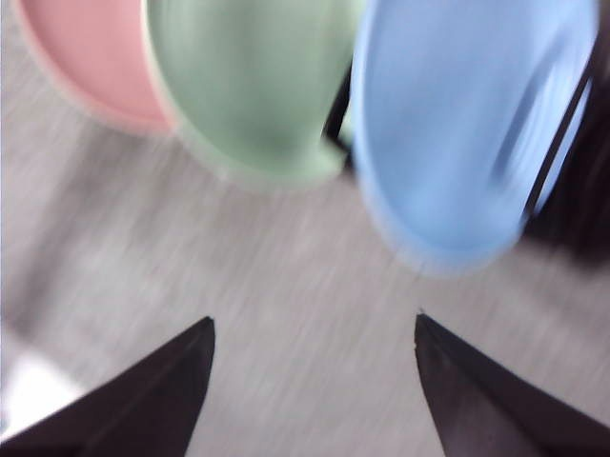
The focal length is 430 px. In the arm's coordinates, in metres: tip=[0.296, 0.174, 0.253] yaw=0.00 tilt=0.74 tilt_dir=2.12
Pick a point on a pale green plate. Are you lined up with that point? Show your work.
Pale green plate: pixel (249, 71)
Going straight down, the gripper lands at: (440, 334)
Offset right in the picture ≈ -0.112 m
Offset up in the picture ≈ 0.189 m
Picture right, in the arm's axes = (cos(yaw), sin(yaw)) = (cos(0.00), sin(0.00)) = (1.000, 0.000)
Picture up, in the arm's axes = (-sin(yaw), cos(yaw)) = (0.000, 1.000)
Move = offset right · picture right + offset up · picture up = -0.112 · (1.000, 0.000) + 0.189 · (0.000, 1.000) = (-0.112, 0.189) m
Target = tip + move = (0.296, 0.174) + (-0.112, 0.189) = (0.184, 0.363) m
Distance to move = √((-0.112)² + 0.189²) = 0.220 m
Lined up (within 0.02 m)? 0.220 ≥ 0.02, so no
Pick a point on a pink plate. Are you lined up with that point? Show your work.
Pink plate: pixel (86, 40)
Going straight down, the gripper lands at: (440, 334)
Offset right in the picture ≈ -0.239 m
Offset up in the picture ≈ 0.225 m
Picture right, in the arm's axes = (cos(yaw), sin(yaw)) = (cos(0.00), sin(0.00)) = (1.000, 0.000)
Picture up, in the arm's axes = (-sin(yaw), cos(yaw)) = (0.000, 1.000)
Move = offset right · picture right + offset up · picture up = -0.239 · (1.000, 0.000) + 0.225 · (0.000, 1.000) = (-0.239, 0.225) m
Target = tip + move = (0.296, 0.174) + (-0.239, 0.225) = (0.057, 0.399) m
Distance to move = √((-0.239)² + 0.225²) = 0.328 m
Lined up (within 0.02 m)? 0.328 ≥ 0.02, so no
